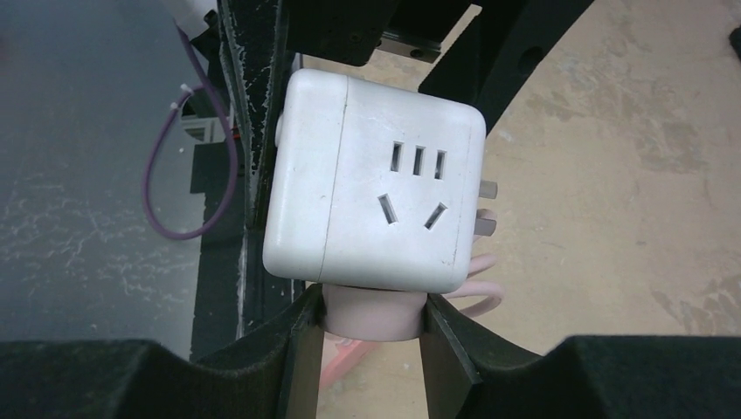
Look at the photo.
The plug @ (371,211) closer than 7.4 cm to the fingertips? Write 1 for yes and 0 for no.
1
